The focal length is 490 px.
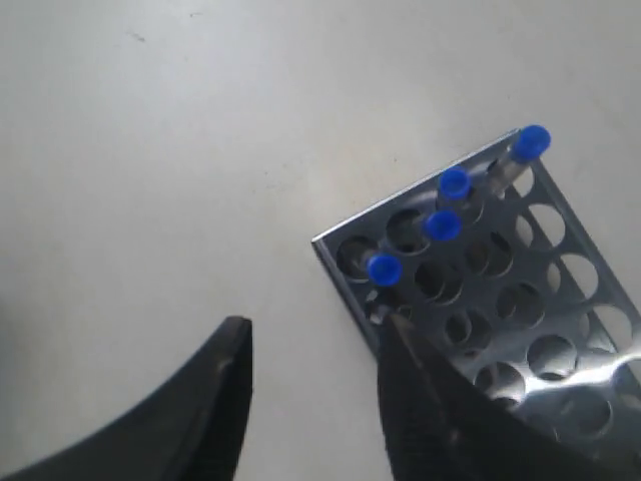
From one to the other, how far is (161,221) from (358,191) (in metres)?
0.126

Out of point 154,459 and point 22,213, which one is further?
point 22,213

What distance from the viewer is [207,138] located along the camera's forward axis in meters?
0.320

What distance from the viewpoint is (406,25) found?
0.319 meters

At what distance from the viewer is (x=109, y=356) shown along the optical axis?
30.8 cm

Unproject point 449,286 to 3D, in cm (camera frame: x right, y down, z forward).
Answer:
(5.8, 2.9, 22.0)

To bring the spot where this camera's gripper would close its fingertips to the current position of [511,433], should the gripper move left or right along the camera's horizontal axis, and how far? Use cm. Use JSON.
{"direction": "right", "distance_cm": 2.8}

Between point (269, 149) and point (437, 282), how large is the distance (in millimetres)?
146

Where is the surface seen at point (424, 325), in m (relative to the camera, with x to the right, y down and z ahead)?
(0.046, 0.046, 0.218)

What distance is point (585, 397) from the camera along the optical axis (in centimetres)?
21.2

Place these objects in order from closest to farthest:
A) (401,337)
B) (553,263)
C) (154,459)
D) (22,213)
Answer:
(154,459), (401,337), (553,263), (22,213)

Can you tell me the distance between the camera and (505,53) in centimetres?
31.2

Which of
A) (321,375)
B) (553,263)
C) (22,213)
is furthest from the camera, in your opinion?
(22,213)

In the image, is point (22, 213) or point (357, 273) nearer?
point (357, 273)

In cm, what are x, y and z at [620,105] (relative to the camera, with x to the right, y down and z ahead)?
(18.3, -7.0, 30.3)

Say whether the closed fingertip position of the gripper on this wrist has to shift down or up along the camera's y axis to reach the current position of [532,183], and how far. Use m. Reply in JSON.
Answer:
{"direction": "up", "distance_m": 0.048}

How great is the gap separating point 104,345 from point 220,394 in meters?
0.257

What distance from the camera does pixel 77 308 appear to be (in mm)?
313

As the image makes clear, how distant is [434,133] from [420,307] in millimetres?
133

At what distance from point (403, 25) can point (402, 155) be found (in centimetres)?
8.5

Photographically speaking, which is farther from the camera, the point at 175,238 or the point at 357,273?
the point at 175,238

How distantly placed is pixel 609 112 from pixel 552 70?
0.139 feet

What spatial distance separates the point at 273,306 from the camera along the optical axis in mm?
304

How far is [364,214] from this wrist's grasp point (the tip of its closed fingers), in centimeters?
10.9

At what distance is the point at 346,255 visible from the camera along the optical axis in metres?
0.222

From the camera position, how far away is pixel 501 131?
30.7cm

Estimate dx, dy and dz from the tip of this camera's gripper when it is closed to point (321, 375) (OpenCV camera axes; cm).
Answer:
(0.2, 6.1, 17.7)
